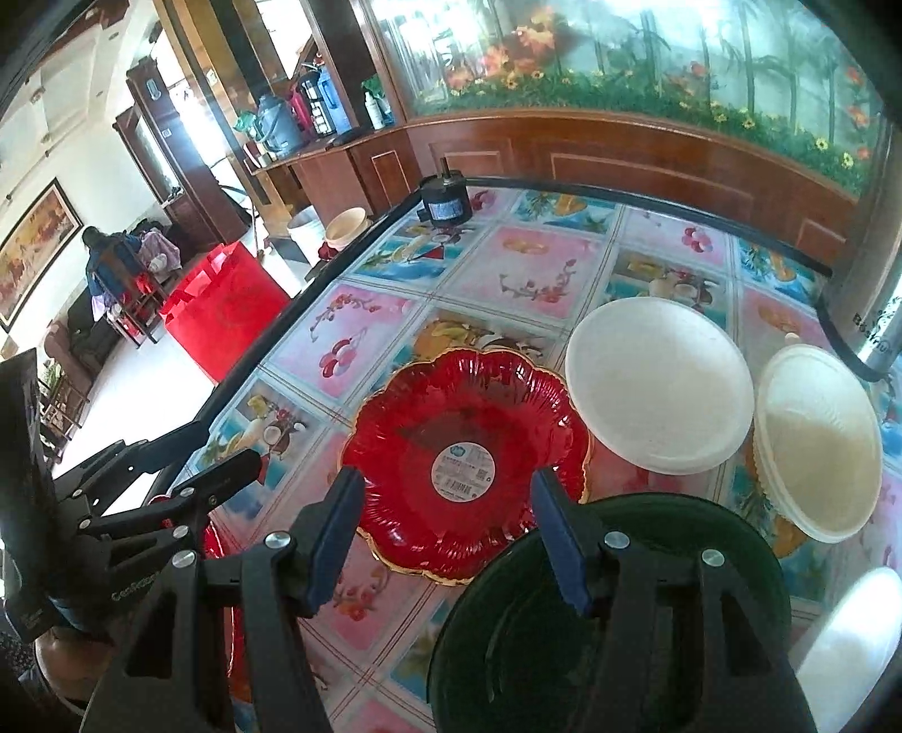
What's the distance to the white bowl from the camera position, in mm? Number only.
223
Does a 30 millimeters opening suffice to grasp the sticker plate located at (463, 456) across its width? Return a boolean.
false
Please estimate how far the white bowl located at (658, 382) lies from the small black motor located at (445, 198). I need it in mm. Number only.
317
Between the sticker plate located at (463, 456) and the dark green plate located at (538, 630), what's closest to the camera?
dark green plate
